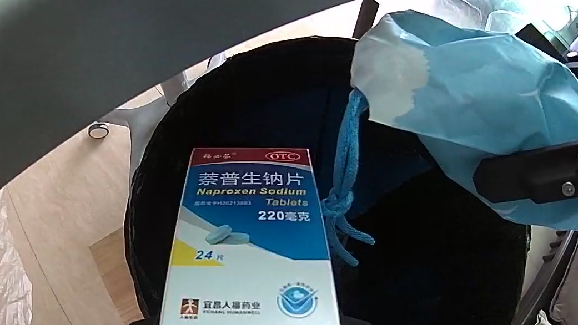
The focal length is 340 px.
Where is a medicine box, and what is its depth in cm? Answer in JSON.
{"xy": [250, 305], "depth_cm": 7.8}
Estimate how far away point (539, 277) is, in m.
0.705
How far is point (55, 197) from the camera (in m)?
0.833
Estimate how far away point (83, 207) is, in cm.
82.6
